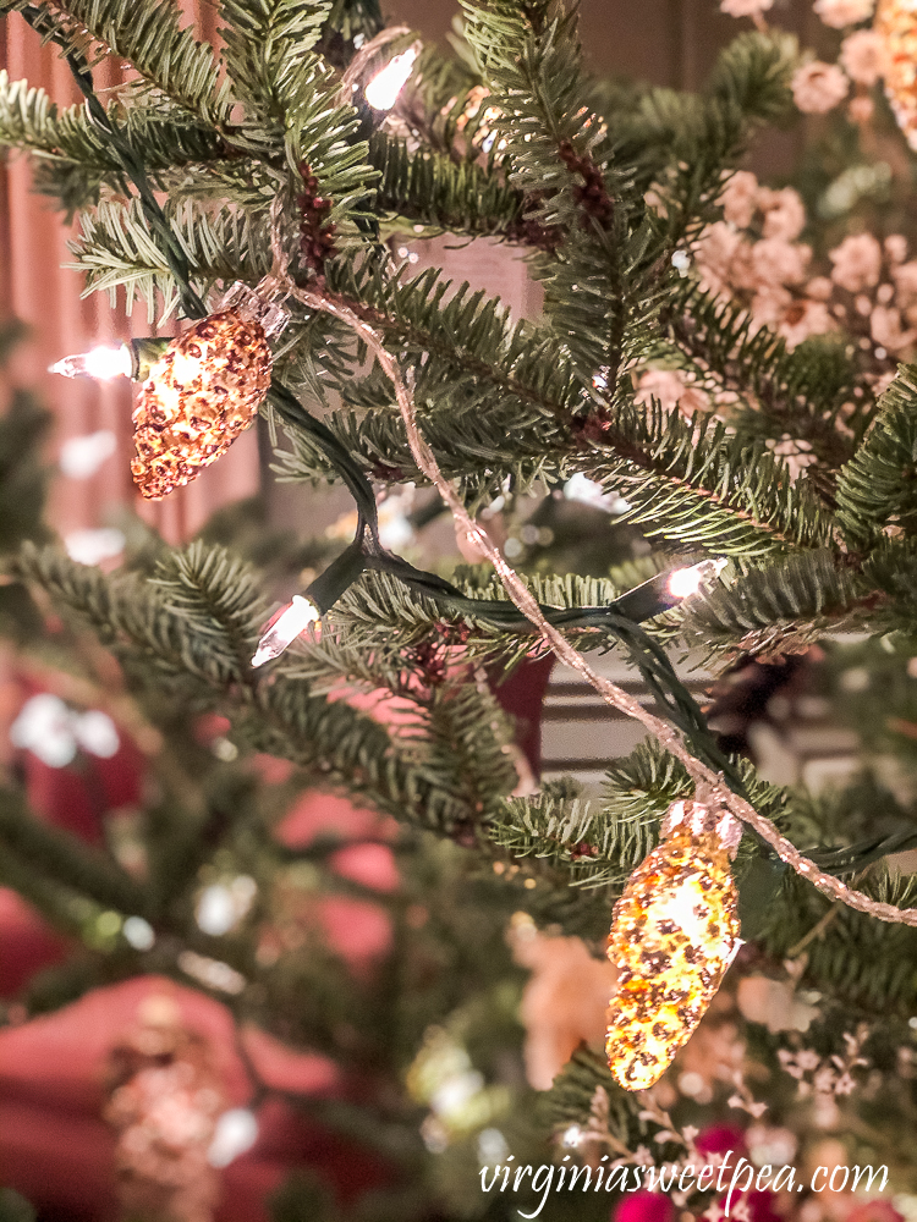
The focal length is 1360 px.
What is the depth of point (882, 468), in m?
0.272
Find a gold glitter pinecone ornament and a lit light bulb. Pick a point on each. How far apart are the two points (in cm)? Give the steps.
Gold glitter pinecone ornament: at (671, 941), depth ≈ 25.5 cm
Lit light bulb: at (97, 363), depth ≈ 26.2 cm
Gap across the image ≈ 15.5 cm
Depth gap = 26.2 - 25.5 = 0.7 cm
Total distance = sqrt(gap across the image^2 + depth gap^2) = sqrt(15.5^2 + 0.7^2) = 15.5 cm
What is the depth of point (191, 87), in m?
0.273
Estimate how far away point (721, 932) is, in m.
0.260
